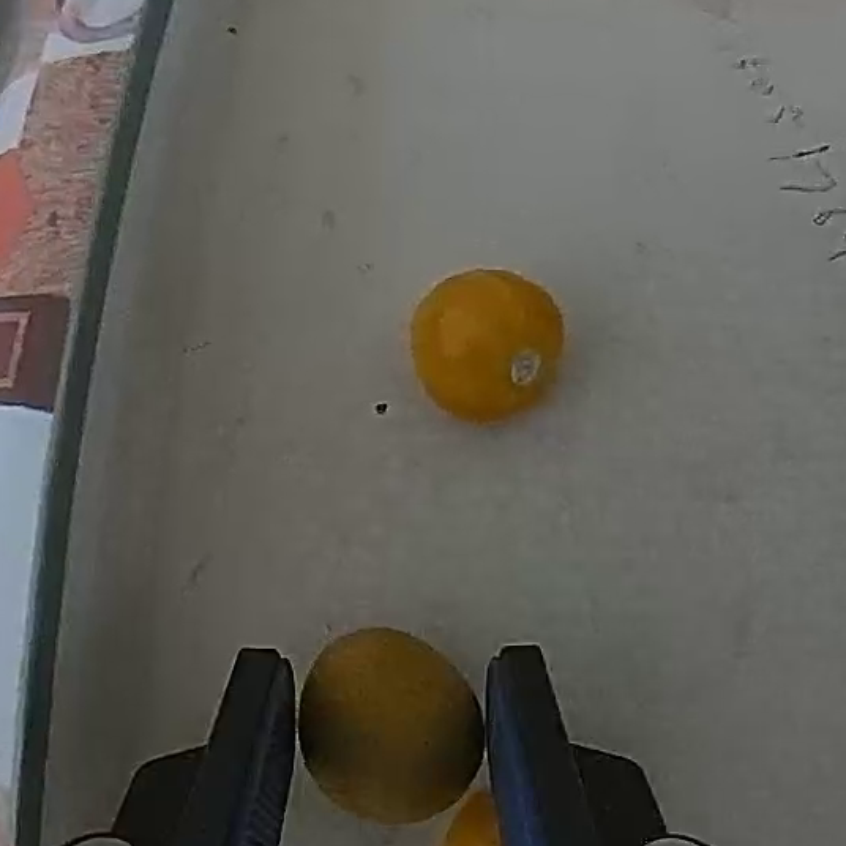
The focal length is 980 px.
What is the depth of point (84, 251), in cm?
12.4
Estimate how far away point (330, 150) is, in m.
0.161
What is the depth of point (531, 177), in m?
0.158
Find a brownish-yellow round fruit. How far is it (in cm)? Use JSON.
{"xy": [385, 718], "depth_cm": 11.2}
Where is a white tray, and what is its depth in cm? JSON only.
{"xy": [447, 29], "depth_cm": 16.6}
